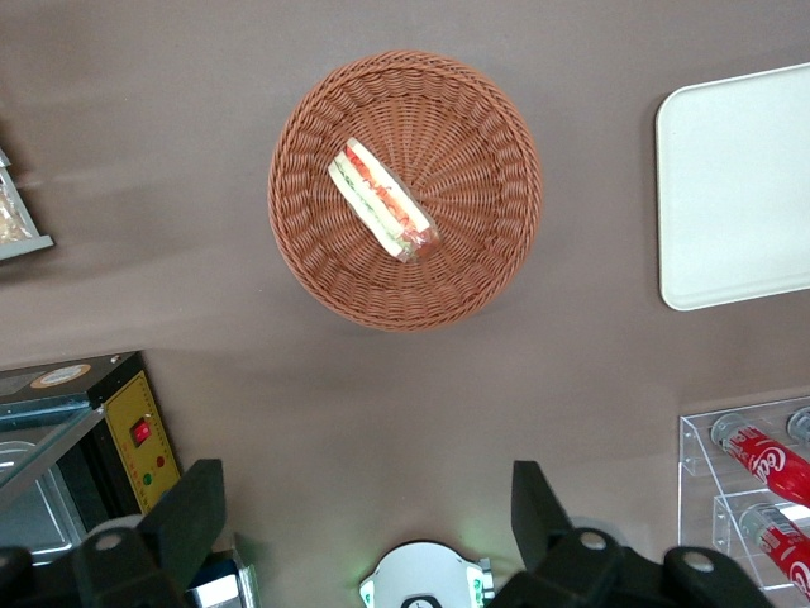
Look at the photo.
<question>Is the round reddish-brown basket at (468,252) left or right of the gripper, and by how much? Give it in centimeters.</question>
<answer>right by 8.6cm</answer>
<question>Are the gripper fingertips closer than 49cm to the sandwich at (380,198)? Answer yes or no.</question>
<answer>yes</answer>
<question>Along the approach vector, what's the offset from the TCP to the round reddish-brown basket at (468,252)? Give it in centimeters.</question>
<answer>43.5cm</answer>
<question>Which vertical way does the arm shift, in its camera's picture, to aim straight at the round reddish-brown basket at (468,252)?</question>
<answer>up</answer>
